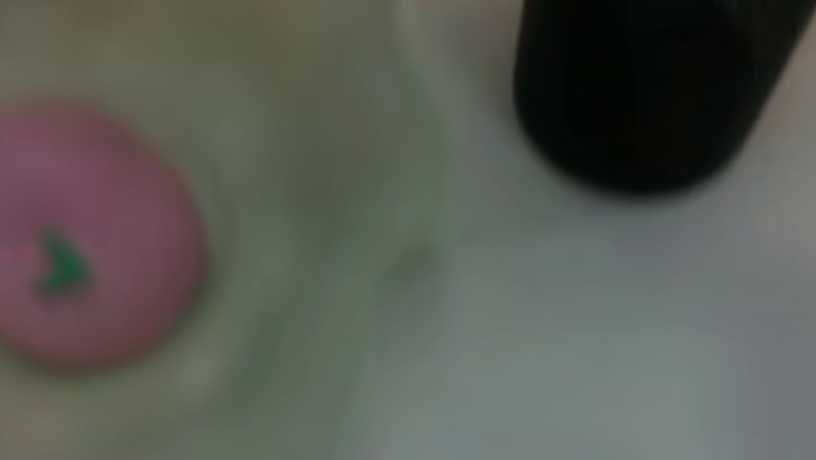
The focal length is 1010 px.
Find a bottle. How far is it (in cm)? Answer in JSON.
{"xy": [652, 55], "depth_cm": 25.9}
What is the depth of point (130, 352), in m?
0.267
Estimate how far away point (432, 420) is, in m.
0.284
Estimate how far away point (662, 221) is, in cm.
31.0
